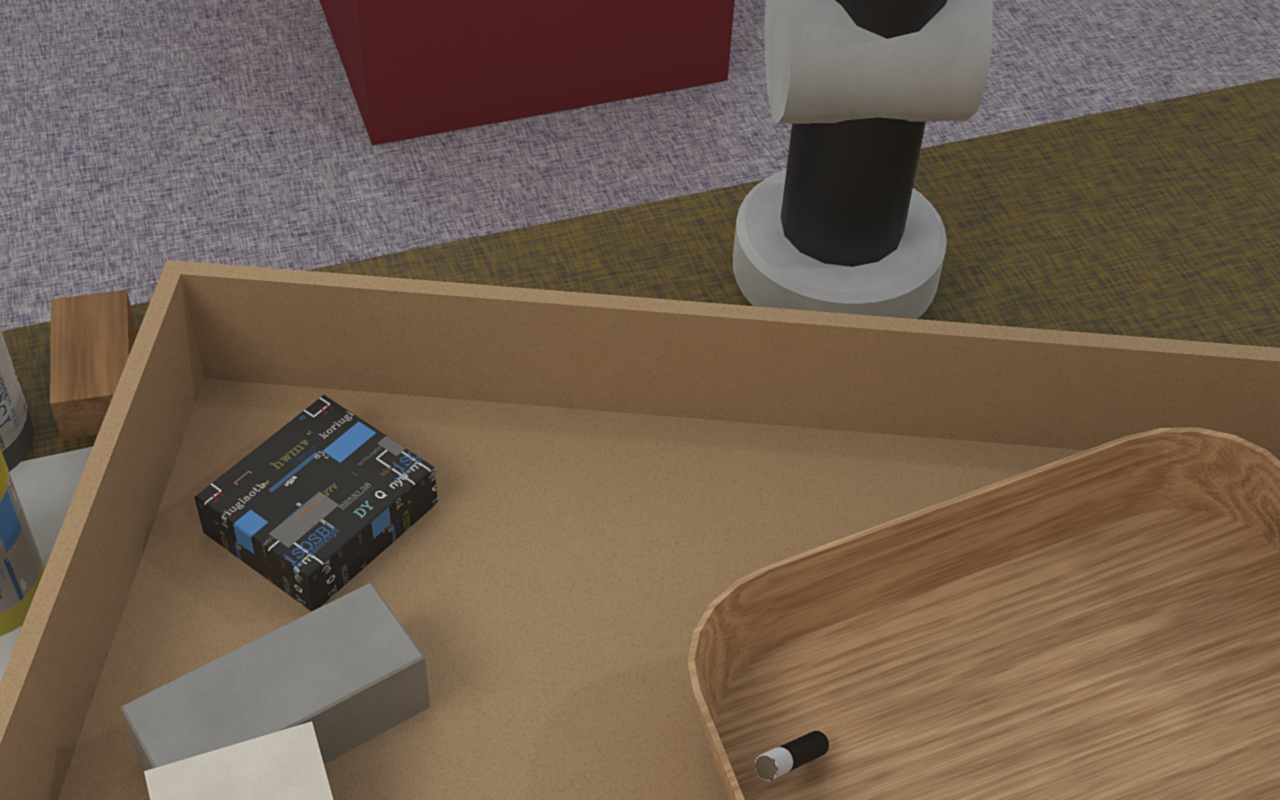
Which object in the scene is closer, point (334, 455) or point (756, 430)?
point (334, 455)

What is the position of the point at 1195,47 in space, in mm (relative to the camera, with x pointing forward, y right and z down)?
(2225, 729, -462)

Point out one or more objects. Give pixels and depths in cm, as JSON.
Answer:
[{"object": "battery", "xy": [791, 755], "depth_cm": 66.6}, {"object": "box", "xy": [317, 501], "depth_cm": 76.6}]

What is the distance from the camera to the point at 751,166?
2.030 m

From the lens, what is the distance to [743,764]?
69.9 cm

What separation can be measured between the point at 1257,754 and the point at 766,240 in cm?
36.4

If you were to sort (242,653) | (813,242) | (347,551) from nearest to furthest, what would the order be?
1. (242,653)
2. (347,551)
3. (813,242)

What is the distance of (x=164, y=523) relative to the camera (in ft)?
2.590

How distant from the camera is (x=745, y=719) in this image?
2.347 feet

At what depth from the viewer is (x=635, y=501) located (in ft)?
2.650

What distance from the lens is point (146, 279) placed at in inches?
73.41

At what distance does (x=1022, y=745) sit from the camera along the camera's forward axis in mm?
679

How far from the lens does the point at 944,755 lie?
2.242 ft

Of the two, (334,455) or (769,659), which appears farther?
(334,455)

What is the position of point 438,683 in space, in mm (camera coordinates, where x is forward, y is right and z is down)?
(735, -87, 123)

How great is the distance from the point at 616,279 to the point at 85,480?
0.315 meters

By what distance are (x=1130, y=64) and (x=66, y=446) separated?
1709 mm

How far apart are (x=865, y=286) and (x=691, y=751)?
0.272 meters
